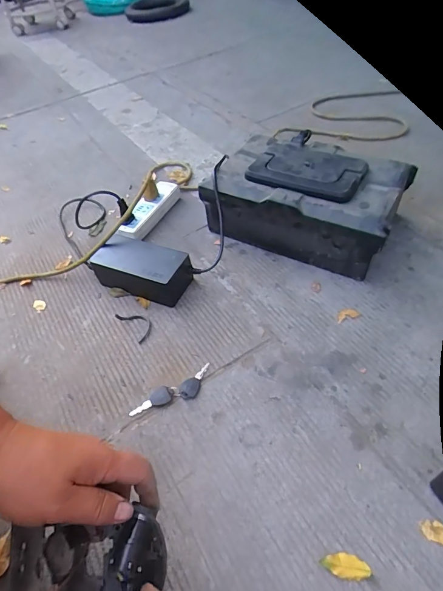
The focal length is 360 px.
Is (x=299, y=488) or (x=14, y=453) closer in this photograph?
(x=14, y=453)

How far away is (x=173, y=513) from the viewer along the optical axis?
15.72 inches

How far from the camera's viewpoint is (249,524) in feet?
1.275

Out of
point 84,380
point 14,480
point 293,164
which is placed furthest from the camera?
point 293,164

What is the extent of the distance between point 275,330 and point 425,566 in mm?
314

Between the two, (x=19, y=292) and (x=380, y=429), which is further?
(x=19, y=292)

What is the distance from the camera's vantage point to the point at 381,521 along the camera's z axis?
386mm

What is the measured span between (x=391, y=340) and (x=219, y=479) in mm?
316

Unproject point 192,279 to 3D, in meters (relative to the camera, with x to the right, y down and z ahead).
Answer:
(-0.051, -0.028, 0.629)

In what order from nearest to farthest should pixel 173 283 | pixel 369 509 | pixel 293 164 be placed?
1. pixel 369 509
2. pixel 173 283
3. pixel 293 164

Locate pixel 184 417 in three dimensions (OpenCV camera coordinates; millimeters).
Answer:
(-48, 158, 472)

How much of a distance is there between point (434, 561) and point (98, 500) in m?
0.335

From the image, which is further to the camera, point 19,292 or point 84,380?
point 19,292

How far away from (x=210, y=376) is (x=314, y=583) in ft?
0.827

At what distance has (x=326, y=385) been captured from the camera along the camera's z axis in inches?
19.39

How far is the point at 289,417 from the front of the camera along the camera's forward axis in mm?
465

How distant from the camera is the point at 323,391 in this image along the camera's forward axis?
1.596 ft

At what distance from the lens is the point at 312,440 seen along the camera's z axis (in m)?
0.446

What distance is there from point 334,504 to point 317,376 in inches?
6.18

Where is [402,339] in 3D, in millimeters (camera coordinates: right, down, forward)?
(266, 65, 536)

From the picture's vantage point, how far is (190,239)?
2.398 feet

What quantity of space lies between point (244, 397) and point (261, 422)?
0.131 ft

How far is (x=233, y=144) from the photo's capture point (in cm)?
95.3
